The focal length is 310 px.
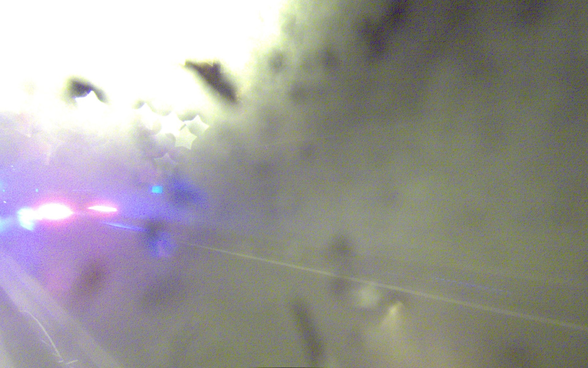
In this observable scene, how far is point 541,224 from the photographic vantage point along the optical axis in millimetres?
4672

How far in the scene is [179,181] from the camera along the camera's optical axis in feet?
38.9

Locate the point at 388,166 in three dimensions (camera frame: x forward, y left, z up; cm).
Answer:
(633, -205, 33)

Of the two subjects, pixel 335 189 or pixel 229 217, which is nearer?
pixel 335 189

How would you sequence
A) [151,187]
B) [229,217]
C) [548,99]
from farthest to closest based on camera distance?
[151,187] > [229,217] > [548,99]

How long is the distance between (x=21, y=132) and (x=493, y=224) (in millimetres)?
24148

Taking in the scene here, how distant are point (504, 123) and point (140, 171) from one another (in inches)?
550

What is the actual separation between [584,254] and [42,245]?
1164 cm

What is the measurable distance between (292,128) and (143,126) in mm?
8227

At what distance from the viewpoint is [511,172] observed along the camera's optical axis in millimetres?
4957

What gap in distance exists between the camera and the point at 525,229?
4748 mm

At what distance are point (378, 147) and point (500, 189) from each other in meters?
2.29

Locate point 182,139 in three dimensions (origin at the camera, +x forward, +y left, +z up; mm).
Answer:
(11482, 4015, 1604)

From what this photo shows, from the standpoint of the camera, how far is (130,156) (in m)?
14.8

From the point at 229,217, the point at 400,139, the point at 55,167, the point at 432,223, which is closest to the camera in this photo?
the point at 432,223

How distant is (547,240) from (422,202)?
1893mm

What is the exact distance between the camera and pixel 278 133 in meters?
8.29

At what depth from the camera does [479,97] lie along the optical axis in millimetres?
5231

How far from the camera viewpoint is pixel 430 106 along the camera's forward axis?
572cm

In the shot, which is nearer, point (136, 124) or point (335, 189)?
point (335, 189)

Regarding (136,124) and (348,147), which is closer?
(348,147)

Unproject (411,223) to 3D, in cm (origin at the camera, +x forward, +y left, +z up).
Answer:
(593, -236, -77)

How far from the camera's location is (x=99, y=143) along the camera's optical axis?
55.6ft
